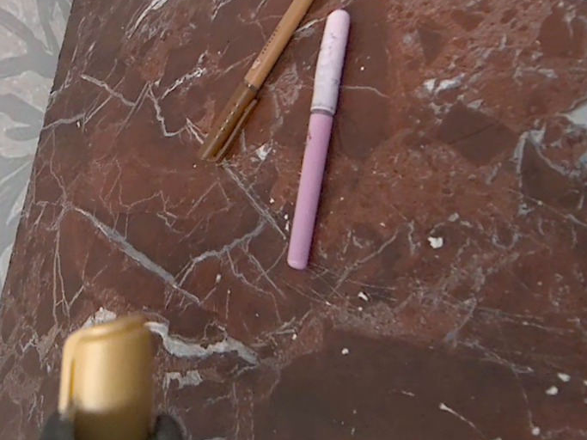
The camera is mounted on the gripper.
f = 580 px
Out of the capped brown pen at (263, 68) and the surface at (73, 401), closest to the camera is the surface at (73, 401).
The direct distance between the capped brown pen at (263, 68) and the capped pink pen at (314, 132) works out to 7.2 cm.
The surface at (212, 377) has a depth from the camera of 36.6 cm.
The camera sees the surface at (327, 281) at a depth of 32.8 cm.
